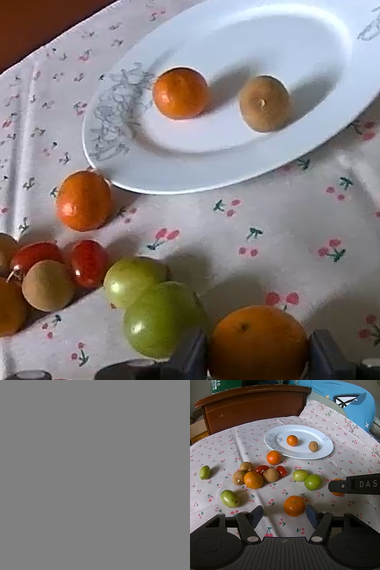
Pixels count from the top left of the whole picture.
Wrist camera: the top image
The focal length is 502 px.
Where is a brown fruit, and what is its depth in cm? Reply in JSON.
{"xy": [264, 103], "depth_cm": 23.9}
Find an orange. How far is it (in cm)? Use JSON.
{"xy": [257, 351], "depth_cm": 12.8}
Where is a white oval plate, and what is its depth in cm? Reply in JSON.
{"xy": [330, 41], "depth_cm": 28.6}
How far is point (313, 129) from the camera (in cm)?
23.6
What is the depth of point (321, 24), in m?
0.301
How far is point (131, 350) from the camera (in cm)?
20.6
